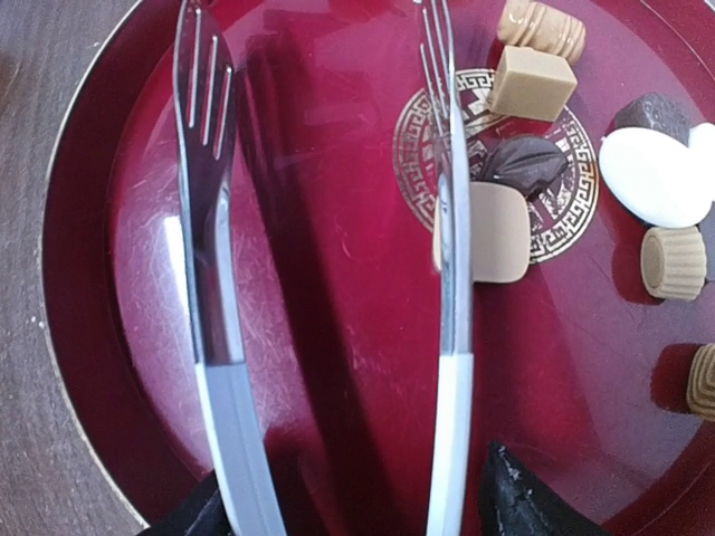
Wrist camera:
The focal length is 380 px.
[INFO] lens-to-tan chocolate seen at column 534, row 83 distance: 10 cm.
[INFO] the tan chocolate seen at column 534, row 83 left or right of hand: Right.
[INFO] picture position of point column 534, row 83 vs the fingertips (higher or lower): Higher.
